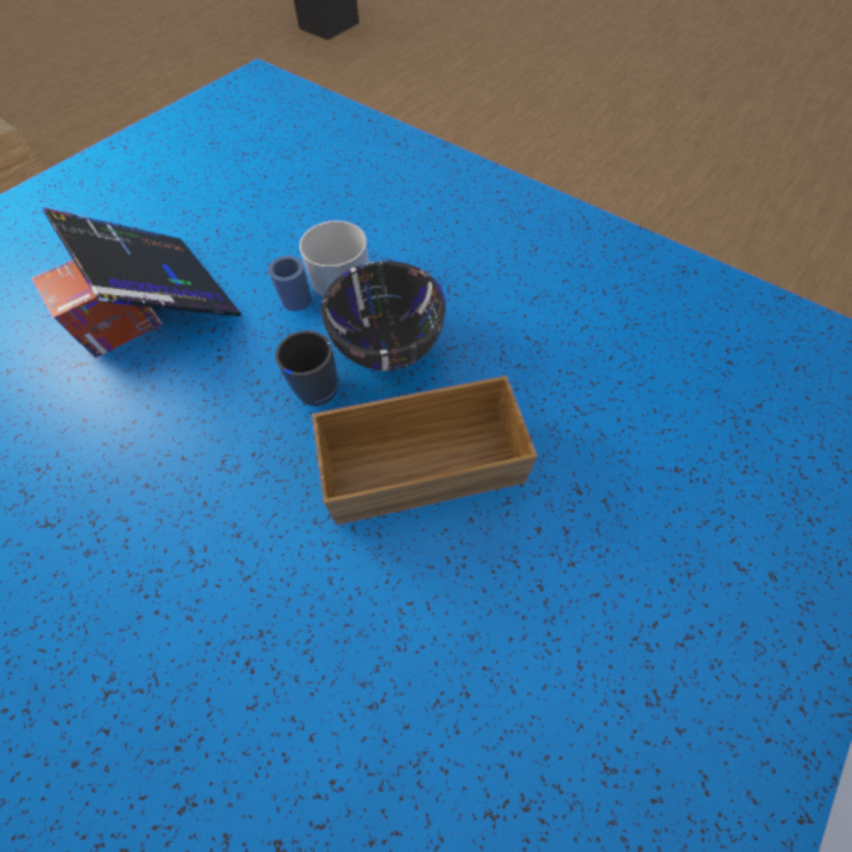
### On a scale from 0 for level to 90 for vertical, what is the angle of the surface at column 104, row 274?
approximately 42°

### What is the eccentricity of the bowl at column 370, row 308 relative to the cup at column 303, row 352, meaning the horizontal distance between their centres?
approximately 3.6 inches

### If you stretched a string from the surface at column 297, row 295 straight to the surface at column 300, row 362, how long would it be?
approximately 3.6 inches

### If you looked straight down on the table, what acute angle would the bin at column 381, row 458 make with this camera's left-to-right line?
approximately 13°

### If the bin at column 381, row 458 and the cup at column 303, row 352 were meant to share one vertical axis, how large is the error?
approximately 5.5 inches

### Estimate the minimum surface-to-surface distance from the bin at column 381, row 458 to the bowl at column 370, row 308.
approximately 1.8 inches

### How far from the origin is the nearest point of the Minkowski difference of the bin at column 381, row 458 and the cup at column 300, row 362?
approximately 1.6 inches

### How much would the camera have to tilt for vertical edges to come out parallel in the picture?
approximately 61°

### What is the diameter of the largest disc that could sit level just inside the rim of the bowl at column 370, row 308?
approximately 4.5 inches

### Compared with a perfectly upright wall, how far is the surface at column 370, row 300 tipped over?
approximately 32°

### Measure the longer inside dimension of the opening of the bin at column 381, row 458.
approximately 6.7 inches

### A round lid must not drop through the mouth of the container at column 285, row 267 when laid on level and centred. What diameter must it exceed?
approximately 1.1 inches

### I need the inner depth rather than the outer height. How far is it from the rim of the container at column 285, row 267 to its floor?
approximately 1.8 inches

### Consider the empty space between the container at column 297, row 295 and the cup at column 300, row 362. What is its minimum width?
approximately 3.3 inches

